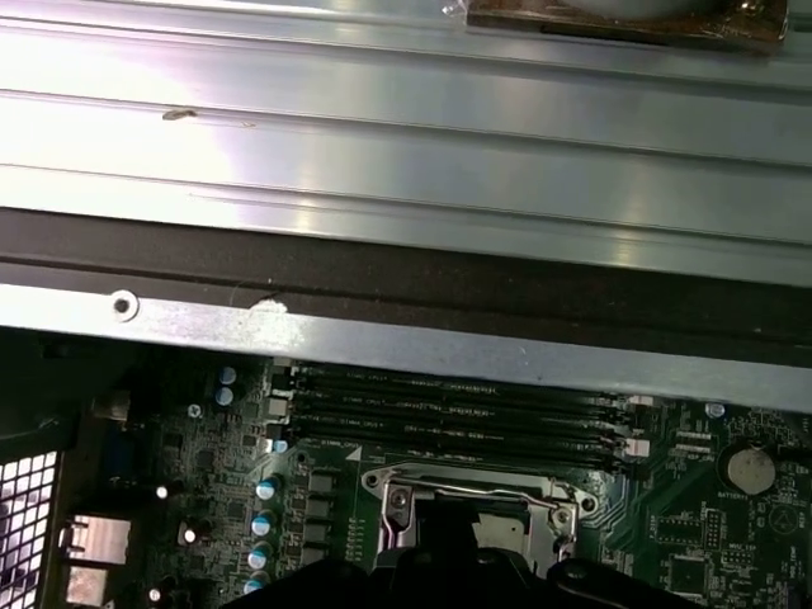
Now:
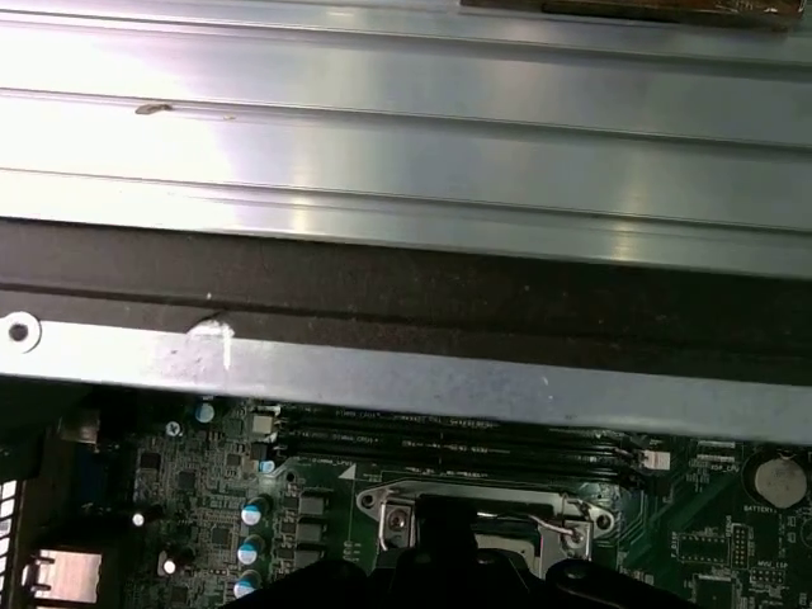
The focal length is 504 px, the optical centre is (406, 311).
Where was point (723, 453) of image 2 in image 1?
[700, 444]
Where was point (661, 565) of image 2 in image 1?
[640, 545]
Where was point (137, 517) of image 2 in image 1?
[161, 489]
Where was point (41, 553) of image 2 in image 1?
[75, 518]
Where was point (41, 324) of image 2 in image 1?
[139, 300]
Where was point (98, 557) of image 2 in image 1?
[127, 523]
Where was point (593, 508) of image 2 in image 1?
[578, 491]
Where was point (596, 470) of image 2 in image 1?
[583, 456]
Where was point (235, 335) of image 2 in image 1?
[287, 311]
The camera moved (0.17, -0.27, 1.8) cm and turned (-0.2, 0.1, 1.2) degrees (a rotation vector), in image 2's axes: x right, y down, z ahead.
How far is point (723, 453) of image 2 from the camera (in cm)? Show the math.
Match in image 1: (700, 444)
Lens distortion: small
Corrected for the turn = (700, 444) rotated by (0.2, -0.1, -1.2) degrees = (701, 436)
Shift in x = 701 - 723 = -22 px
Pixels from centre = 701 - 406 = 295 px
Depth = (focal length * move right - pixels from centre * move ahead) / shift = (504 * 0.17 - 295 * 1.8) / (-22) = (85.68 - 531) / (-22) = -445.32 / (-22) = 20.2 cm
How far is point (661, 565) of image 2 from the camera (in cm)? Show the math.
Match in image 1: (640, 545)
Lens distortion: small
Corrected for the turn = (640, 545) rotated by (0.2, -0.1, -1.2) degrees = (643, 538)
Shift in y = 538 - 565 = -27 px
Pixels from centre = 538 - 311 = 227 px
Depth = (focal length * move down - pixels from centre * move ahead) / shift = (504 * (-0.27) - 227 * 1.8) / (-27) = (-136.08 - 408.6) / (-27) = -544.68 / (-27) = 20.2 cm
